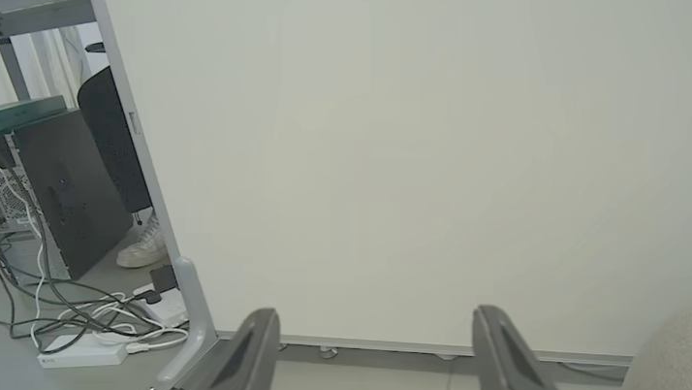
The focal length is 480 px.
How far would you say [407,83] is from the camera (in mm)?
673

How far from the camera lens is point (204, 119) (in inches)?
30.32

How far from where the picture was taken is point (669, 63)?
22.98 inches

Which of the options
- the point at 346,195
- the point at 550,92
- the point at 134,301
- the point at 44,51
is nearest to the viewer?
the point at 550,92

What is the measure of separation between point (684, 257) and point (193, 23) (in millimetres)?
778

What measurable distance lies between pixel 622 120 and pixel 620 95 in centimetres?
3.3

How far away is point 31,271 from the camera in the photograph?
131.5 cm

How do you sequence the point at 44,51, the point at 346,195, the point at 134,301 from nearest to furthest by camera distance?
the point at 346,195 → the point at 134,301 → the point at 44,51

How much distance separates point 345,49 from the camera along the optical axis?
2.222ft

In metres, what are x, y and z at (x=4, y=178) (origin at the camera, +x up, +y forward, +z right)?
(0.042, 1.256, -0.874)

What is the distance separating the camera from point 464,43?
0.637 metres

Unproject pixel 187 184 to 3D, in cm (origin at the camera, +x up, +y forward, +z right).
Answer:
(1.6, 82.3, -26.7)

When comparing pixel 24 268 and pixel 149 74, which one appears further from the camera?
pixel 24 268

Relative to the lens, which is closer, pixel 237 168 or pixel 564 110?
pixel 564 110

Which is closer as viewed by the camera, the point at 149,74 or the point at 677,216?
the point at 677,216

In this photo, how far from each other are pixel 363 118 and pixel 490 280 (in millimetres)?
321

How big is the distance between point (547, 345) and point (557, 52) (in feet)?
1.491

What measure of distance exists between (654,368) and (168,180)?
740 mm

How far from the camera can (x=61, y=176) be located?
4.730 feet

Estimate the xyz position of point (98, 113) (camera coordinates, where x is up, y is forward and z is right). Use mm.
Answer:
(219, 1341, -669)

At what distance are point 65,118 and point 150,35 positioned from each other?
93.5 centimetres

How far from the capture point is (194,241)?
2.841ft

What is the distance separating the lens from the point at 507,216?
0.702 metres
